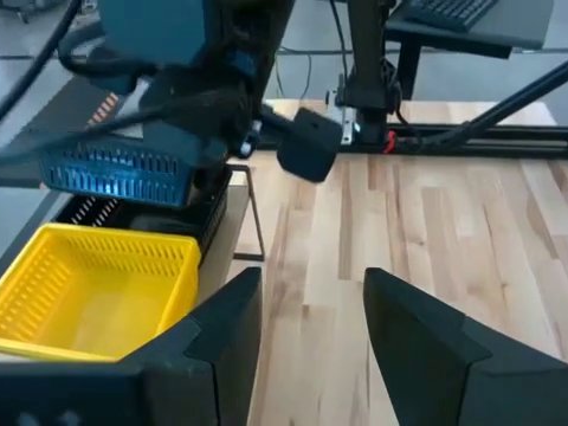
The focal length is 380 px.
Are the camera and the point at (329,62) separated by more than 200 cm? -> Yes
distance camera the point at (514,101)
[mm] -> 622 mm
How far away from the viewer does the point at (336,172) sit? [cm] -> 69.5 cm
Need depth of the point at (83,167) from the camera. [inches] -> 11.7 in
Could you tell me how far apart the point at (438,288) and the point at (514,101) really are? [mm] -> 340 mm
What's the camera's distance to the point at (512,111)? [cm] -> 62.5 cm
